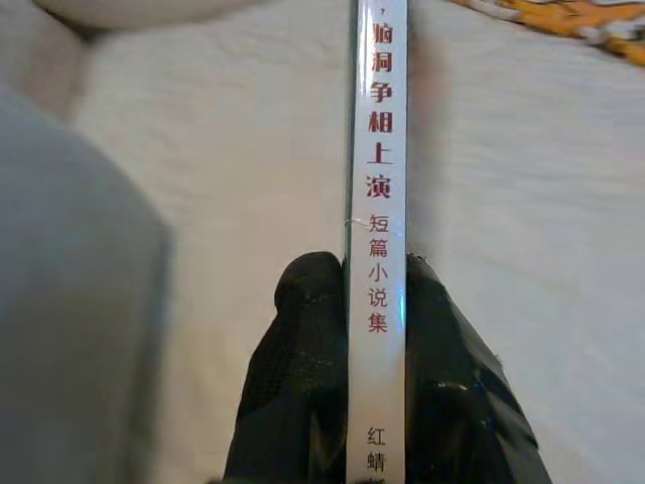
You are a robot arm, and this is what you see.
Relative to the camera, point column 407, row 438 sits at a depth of 6.4 centimeters.
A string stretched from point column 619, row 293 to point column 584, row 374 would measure 8.5 centimeters.
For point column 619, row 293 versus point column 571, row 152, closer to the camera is point column 619, row 293.
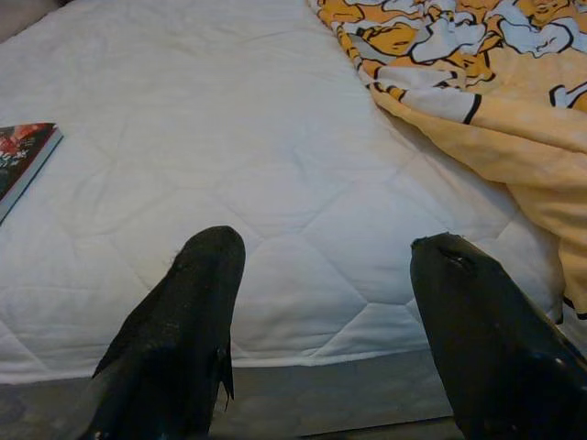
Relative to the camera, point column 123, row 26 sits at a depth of 84.7 centimeters.
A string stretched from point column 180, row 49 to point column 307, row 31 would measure 24.9 centimeters.
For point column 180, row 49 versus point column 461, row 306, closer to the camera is point column 461, row 306.
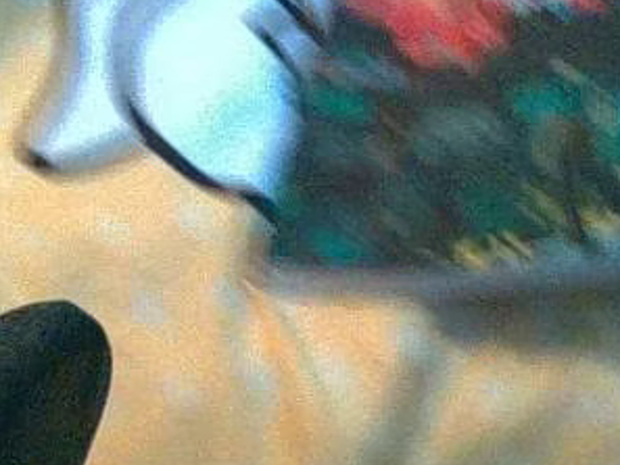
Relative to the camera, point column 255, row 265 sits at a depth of 26.0 centimeters.
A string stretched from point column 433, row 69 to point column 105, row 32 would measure 11.9 centimeters.
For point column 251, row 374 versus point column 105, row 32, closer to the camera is point column 251, row 374.
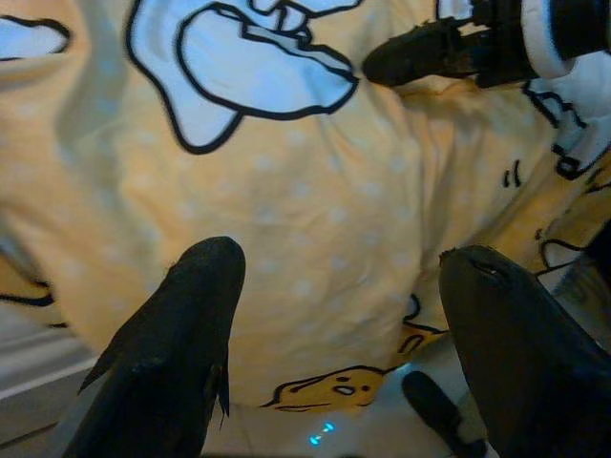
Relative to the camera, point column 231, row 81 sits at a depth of 25.0 centimeters.
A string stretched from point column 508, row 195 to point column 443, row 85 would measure 10.5 centimeters.
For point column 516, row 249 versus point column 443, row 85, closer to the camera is point column 443, row 85.
